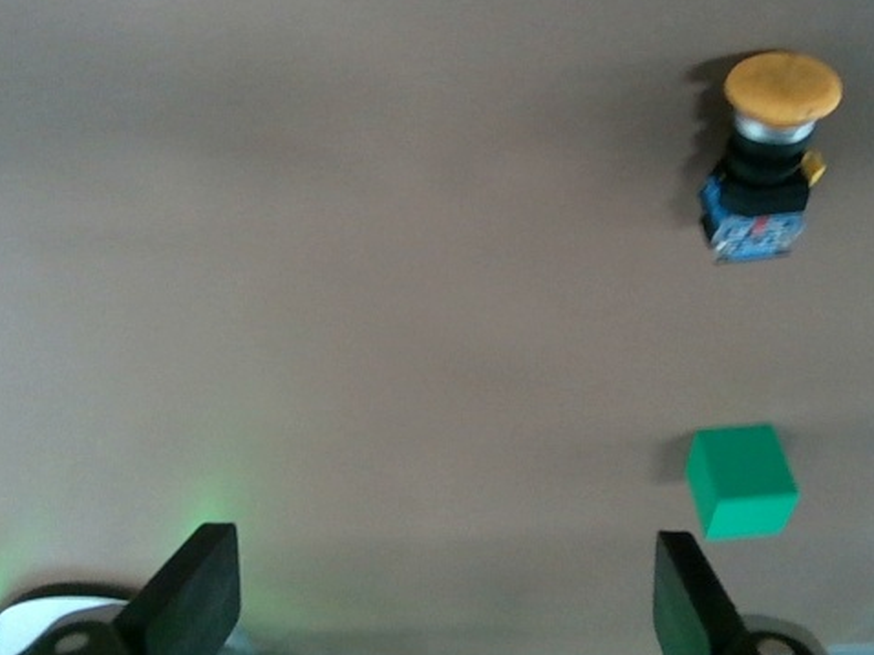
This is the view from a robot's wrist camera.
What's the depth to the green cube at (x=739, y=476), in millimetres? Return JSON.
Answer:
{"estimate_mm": 419}
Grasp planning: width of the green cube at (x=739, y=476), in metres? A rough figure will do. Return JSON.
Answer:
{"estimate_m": 0.06}
